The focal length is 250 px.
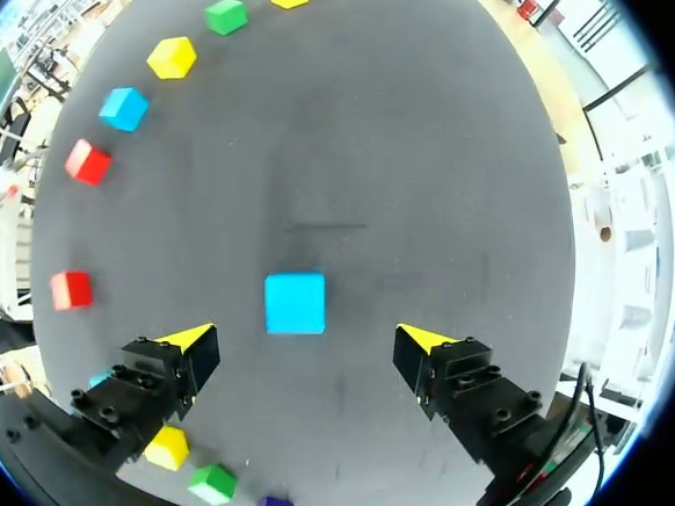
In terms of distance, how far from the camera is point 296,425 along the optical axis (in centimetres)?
14.9

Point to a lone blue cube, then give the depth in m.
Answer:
[295, 303], 0.124 m

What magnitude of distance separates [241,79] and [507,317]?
0.302m

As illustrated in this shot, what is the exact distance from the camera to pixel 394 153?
164 mm

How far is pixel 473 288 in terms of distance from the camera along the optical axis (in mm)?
168

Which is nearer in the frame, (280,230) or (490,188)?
(280,230)

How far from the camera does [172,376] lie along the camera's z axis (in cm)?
5.7

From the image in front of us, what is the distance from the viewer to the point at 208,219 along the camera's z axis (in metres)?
0.147

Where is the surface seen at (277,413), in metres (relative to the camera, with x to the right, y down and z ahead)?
(-0.041, 0.119, 0.148)

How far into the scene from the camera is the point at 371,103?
0.538ft

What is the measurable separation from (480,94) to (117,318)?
395 millimetres

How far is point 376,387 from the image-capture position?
157 mm

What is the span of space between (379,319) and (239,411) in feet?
0.409

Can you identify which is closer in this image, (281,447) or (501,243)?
(281,447)

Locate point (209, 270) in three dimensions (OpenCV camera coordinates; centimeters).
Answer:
(-8.4, 1.3, 14.6)

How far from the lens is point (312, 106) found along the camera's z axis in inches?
6.24

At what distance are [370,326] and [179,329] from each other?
13.4 centimetres
